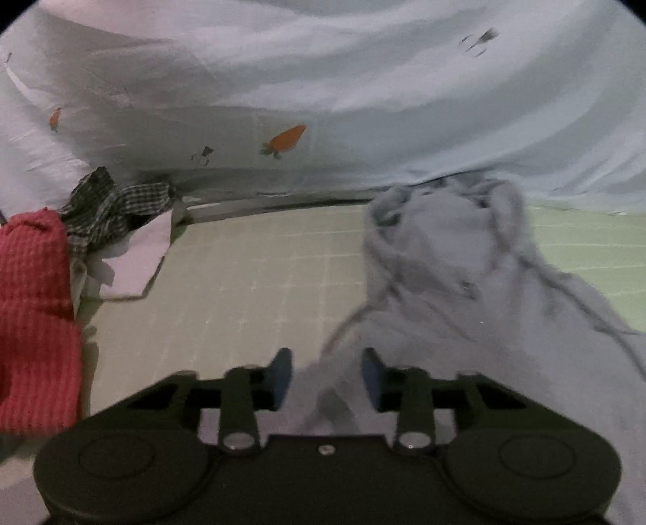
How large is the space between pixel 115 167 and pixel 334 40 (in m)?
0.41

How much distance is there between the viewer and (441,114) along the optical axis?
0.31 metres

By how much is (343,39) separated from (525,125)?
0.26 metres

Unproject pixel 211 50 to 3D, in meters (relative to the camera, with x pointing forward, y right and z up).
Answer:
(0.254, -0.136, 0.267)

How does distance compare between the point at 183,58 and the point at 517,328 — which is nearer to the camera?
the point at 517,328

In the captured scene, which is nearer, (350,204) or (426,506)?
(426,506)

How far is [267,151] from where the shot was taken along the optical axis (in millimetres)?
367

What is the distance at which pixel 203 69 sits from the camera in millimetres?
271

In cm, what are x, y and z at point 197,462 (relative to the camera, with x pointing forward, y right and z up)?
(4.6, -2.5, -3.4)

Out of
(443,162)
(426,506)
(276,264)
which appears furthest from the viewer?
(443,162)

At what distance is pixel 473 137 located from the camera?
0.33 metres

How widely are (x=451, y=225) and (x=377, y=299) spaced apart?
0.549 ft

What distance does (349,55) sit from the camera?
26.5 cm

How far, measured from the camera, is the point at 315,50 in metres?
0.26

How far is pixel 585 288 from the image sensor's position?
0.21 m

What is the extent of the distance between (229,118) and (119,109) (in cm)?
18.3

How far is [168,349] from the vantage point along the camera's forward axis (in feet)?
0.78

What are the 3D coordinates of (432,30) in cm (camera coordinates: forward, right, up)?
(23.7, 11.7, 28.2)

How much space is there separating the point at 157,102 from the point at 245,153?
149mm

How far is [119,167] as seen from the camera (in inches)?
15.61

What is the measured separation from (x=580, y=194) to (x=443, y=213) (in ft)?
0.96

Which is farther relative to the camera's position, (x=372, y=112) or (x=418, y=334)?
(x=372, y=112)

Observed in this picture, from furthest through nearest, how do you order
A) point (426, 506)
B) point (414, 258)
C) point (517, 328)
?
point (414, 258) → point (517, 328) → point (426, 506)
